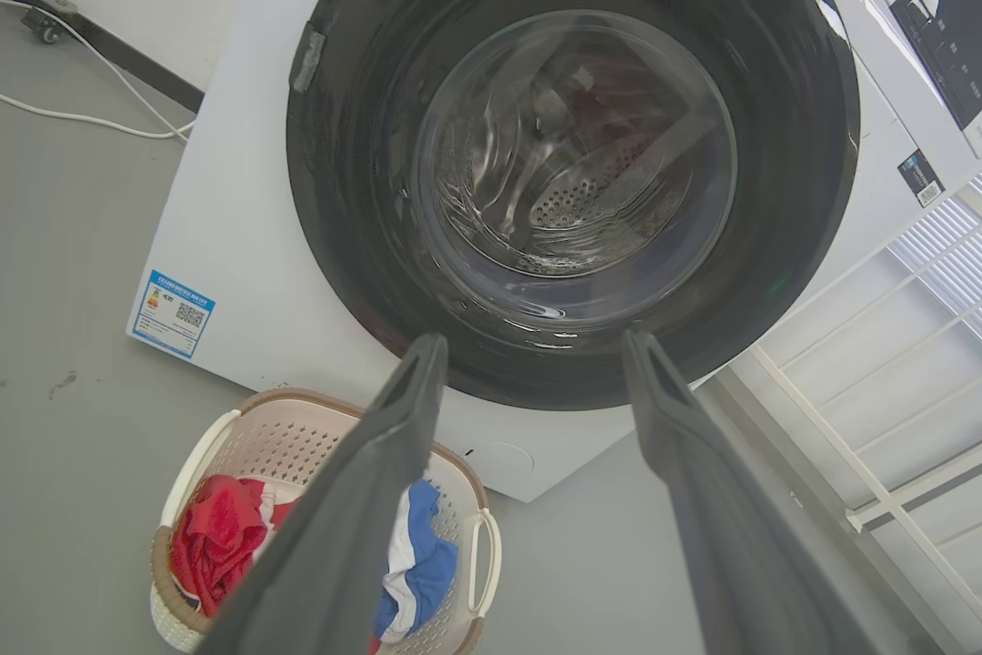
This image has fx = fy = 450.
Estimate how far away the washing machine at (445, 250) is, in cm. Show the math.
True size ≈ 76.2 cm
Endpoints: (151, 250), (873, 250)
Size in the image = 873 - 151 = 722 px
Depth = focal length × true size / size in the image = 450 × 76.2 / 722 = 47.5 cm
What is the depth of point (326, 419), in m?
0.501
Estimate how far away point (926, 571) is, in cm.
188.3
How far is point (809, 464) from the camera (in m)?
1.993
